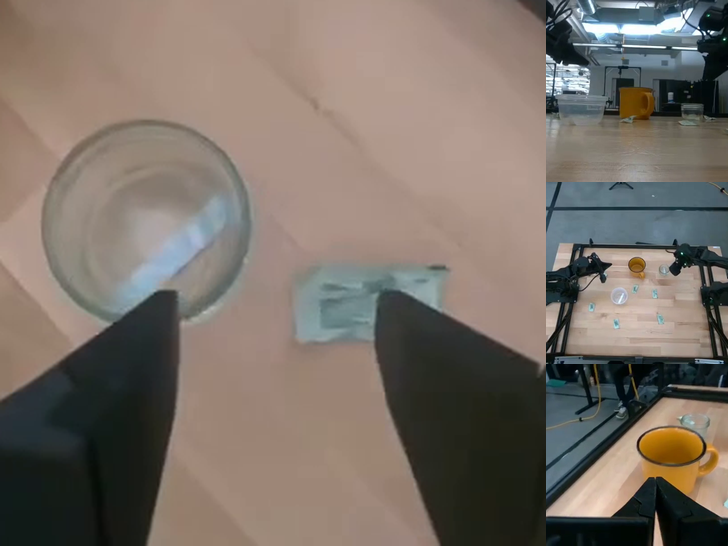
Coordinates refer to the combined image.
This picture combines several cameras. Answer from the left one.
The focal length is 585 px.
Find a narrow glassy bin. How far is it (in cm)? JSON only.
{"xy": [145, 224], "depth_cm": 22.2}
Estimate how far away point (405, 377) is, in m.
0.087
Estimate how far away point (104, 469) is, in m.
0.066
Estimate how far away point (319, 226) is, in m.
0.242
